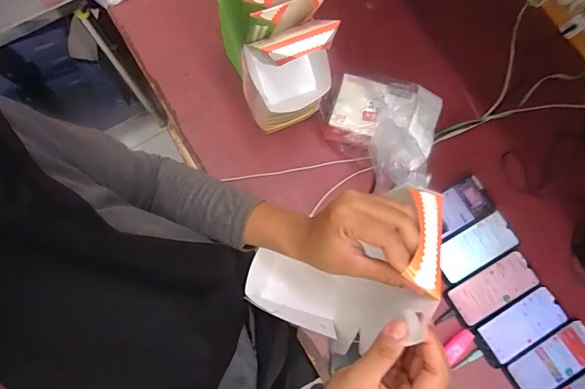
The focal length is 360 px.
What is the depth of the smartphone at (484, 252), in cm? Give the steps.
Edge pixels: (441, 270), (510, 227)
Actual size across the view ≈ 15.0 cm
Size in the image = √((510 - 441)² + (270 - 227)²) = 81 px
Distance = focal length × actual size / size in the image = 360 × 15.0 / 81 = 66.7 cm
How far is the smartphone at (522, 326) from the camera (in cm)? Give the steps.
Edge pixels: (486, 350), (557, 302)
Actual size across the view ≈ 15.4 cm
Size in the image = √((557 - 486)² + (350 - 302)²) = 86 px
Distance = focal length × actual size / size in the image = 360 × 15.4 / 86 = 64.5 cm
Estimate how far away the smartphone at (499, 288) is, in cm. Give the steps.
Edge pixels: (457, 311), (529, 267)
Actual size across the view ≈ 15.4 cm
Size in the image = √((529 - 457)² + (311 - 267)²) = 84 px
Distance = focal length × actual size / size in the image = 360 × 15.4 / 84 = 66.0 cm
